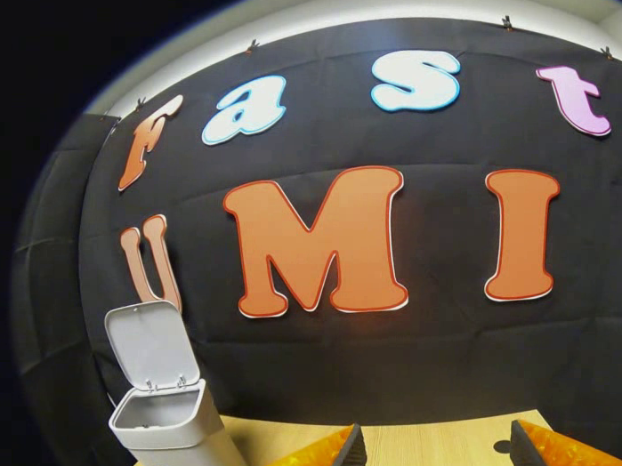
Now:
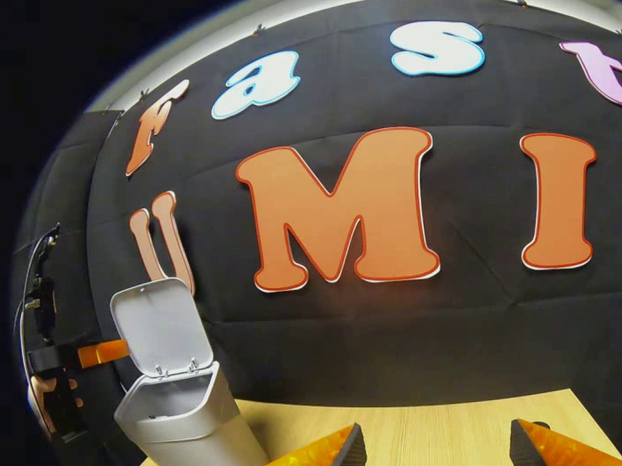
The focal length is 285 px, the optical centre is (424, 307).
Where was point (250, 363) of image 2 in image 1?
[233, 381]
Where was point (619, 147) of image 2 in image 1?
[585, 178]
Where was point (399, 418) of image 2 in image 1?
[374, 436]
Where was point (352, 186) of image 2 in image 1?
[329, 223]
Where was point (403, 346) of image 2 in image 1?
[374, 370]
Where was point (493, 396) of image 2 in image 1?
[462, 416]
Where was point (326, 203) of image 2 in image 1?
[305, 237]
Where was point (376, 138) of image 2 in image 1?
[352, 176]
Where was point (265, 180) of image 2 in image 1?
[250, 213]
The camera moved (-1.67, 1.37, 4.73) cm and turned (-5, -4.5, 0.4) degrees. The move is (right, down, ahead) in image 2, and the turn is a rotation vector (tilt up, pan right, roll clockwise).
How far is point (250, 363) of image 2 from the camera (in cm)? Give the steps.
Same point in image 1: (233, 381)
Lens distortion: too large to triangulate
Depth by eye ≈ 55.3 cm
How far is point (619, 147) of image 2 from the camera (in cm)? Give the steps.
Same point in image 1: (585, 178)
Lens distortion: too large to triangulate
Depth by eye ≈ 42.3 cm
